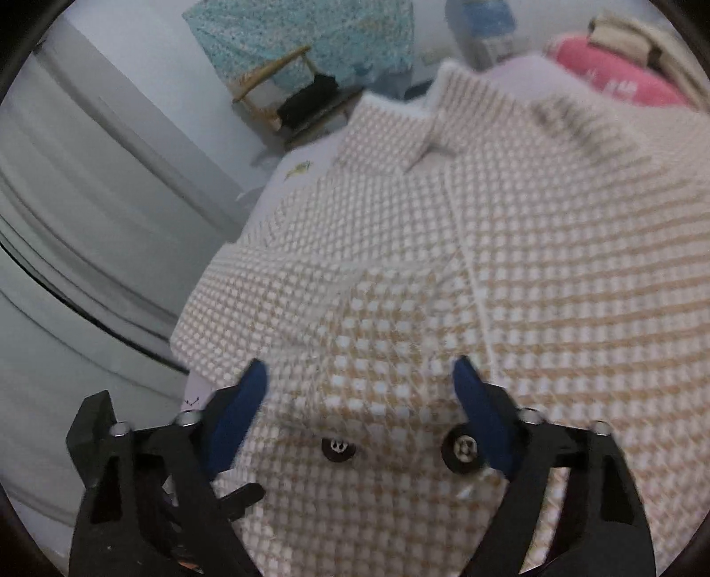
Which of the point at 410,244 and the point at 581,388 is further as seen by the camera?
the point at 410,244

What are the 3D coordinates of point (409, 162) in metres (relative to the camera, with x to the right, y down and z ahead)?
(0.050, -0.135, 0.260)

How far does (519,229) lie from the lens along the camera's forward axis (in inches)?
6.21

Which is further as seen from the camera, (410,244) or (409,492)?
(410,244)

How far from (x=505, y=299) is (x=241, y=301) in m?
0.234

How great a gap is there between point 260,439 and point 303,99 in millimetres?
1203

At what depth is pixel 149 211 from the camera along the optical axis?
1.059 m

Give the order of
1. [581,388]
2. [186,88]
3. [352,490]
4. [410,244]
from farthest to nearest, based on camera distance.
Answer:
[186,88], [410,244], [352,490], [581,388]

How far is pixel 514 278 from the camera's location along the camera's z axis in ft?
0.477

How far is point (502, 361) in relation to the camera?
0.415 feet

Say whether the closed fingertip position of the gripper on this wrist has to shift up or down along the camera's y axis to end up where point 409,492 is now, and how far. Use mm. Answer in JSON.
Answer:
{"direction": "down", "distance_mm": 65}

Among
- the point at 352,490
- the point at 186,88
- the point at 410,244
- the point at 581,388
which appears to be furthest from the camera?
the point at 186,88

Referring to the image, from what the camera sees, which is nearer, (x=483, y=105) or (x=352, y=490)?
(x=352, y=490)

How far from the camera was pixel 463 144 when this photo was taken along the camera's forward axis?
0.224 meters

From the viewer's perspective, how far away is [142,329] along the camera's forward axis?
3.268 feet

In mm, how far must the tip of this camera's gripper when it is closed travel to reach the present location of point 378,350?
33

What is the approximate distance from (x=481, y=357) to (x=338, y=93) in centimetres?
119.2

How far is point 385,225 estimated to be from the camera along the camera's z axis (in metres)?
0.222

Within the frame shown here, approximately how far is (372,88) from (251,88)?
25.97 inches

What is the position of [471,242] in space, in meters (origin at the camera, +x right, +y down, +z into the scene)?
(0.074, -0.034, 0.173)

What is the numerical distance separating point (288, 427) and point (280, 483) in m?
0.043

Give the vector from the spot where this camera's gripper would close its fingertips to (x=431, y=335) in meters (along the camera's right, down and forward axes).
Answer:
(0.038, -0.012, 0.019)

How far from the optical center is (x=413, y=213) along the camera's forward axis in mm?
213

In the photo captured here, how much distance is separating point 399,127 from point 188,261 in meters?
1.388

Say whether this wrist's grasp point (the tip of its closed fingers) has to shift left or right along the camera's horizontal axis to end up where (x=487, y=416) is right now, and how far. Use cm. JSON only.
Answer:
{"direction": "right", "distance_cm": 4.2}

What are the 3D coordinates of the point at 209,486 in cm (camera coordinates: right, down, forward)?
(-3.7, 4.8, 4.7)

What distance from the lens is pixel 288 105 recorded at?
0.932m
